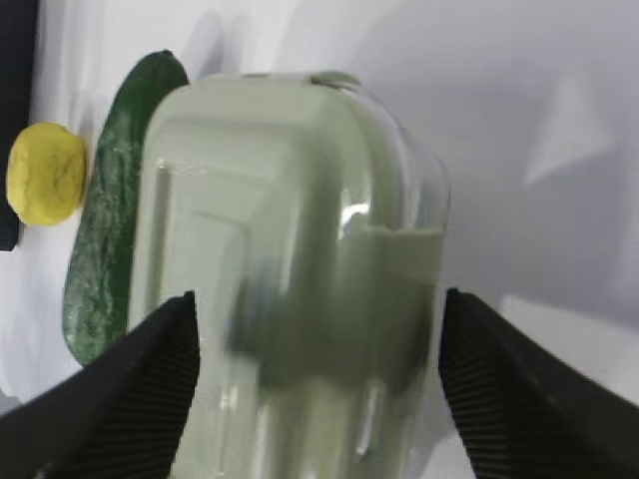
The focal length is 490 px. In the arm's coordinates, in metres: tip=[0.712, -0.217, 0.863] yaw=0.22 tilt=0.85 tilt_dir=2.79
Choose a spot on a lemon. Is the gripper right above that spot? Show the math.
Lemon: at (47, 164)
Going straight down, the gripper lands at: (317, 323)
Error right in the picture ≈ -0.260 m
Error up in the picture ≈ 0.060 m
Picture right, in the arm's axes = (cos(yaw), sin(yaw)) = (cos(0.22), sin(0.22)) = (0.976, 0.218)
Picture up, in the arm's axes = (-sin(yaw), cos(yaw)) = (-0.218, 0.976)
Move = error right · picture right + error up · picture up = -0.260 · (0.976, 0.218) + 0.060 · (-0.218, 0.976) = (-0.267, 0.002) m
New position = tip + move = (0.712, -0.217) + (-0.267, 0.002) = (0.445, -0.215) m
Distance to move = √((-0.267)² + 0.002²) = 0.267 m
Lined up (within 0.02 m)? 0.267 ≥ 0.02, so no
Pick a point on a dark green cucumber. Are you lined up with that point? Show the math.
Dark green cucumber: at (98, 276)
Going straight down, the gripper lands at: (317, 323)
Error right in the picture ≈ -0.162 m
Error up in the picture ≈ -0.004 m
Picture right, in the arm's axes = (cos(yaw), sin(yaw)) = (cos(0.22), sin(0.22)) = (0.976, 0.218)
Picture up, in the arm's axes = (-sin(yaw), cos(yaw)) = (-0.218, 0.976)
Move = error right · picture right + error up · picture up = -0.162 · (0.976, 0.218) + (-0.004) · (-0.218, 0.976) = (-0.157, -0.039) m
New position = tip + move = (0.712, -0.217) + (-0.157, -0.039) = (0.555, -0.256) m
Distance to move = √((-0.157)² + (-0.039)²) = 0.162 m
Lined up (within 0.02 m)? 0.162 ≥ 0.02, so no
